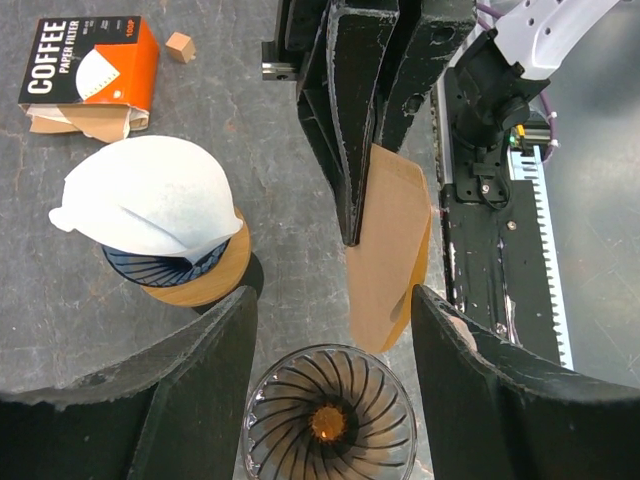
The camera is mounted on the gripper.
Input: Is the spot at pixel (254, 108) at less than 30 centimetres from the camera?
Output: nope
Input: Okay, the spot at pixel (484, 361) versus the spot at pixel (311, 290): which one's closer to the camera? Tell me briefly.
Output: Going with the spot at pixel (484, 361).
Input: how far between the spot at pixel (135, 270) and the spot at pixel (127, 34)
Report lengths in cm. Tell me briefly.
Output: My estimate is 37.7 centimetres.
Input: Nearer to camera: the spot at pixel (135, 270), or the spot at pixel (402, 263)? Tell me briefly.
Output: Looks like the spot at pixel (402, 263).
